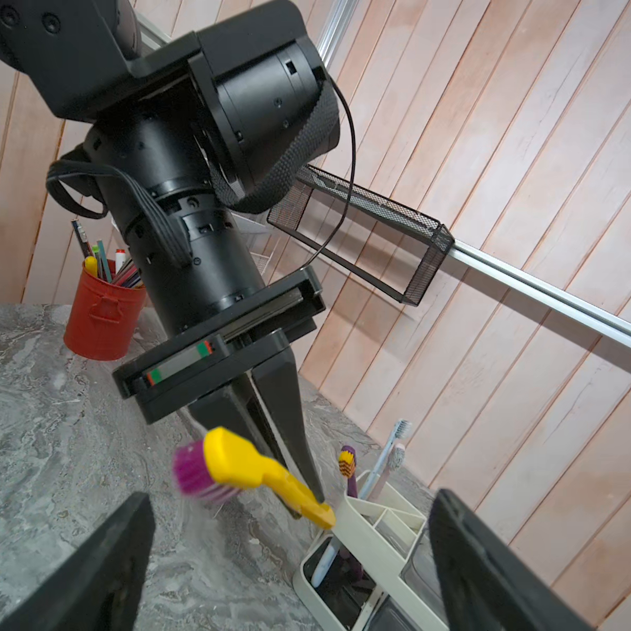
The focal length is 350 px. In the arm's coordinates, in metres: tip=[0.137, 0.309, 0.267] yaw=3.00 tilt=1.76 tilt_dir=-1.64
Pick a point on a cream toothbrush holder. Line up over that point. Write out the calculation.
Cream toothbrush holder: at (360, 539)
Going straight down, the gripper lands: below the image
Error right in the image ≈ 0.138 m
Error up in the image ≈ 0.189 m
Image right, in the arm's axes = (cos(yaw), sin(yaw)) = (cos(3.00), sin(3.00)) = (-0.990, 0.141)
Image up, in the arm's axes = (-sin(yaw), cos(yaw)) = (-0.141, -0.990)
Move = error right × image right + error up × image up = 0.138 × (-0.990, 0.141) + 0.189 × (-0.141, -0.990) = (-0.163, -0.168) m
Goal = tip + move = (0.137, 0.309) + (-0.163, -0.168) = (-0.026, 0.141) m
Distance to move = √((-0.163)² + (-0.168)²) = 0.234 m
Already lined up (within 0.02 m)? 0.234 ≥ 0.02, so no
